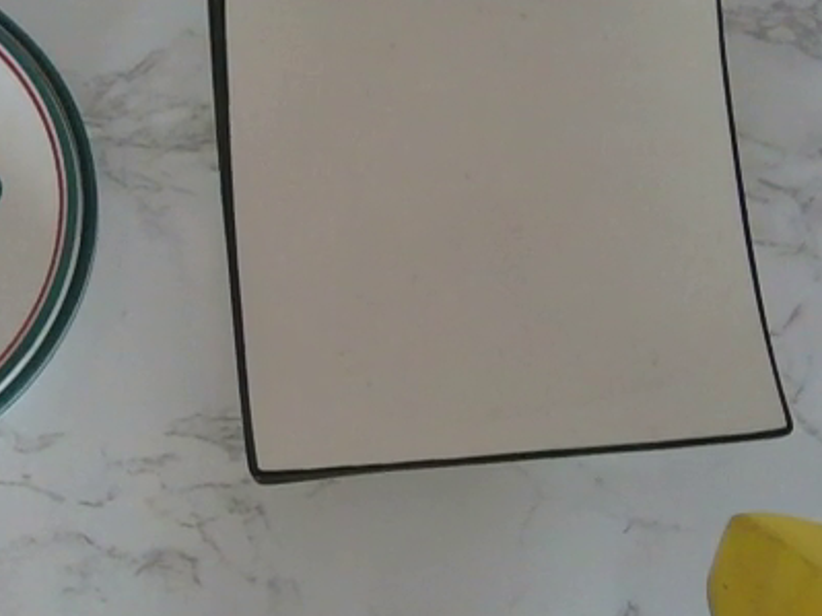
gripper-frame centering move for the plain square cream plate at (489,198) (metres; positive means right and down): (0.074, 0.057)
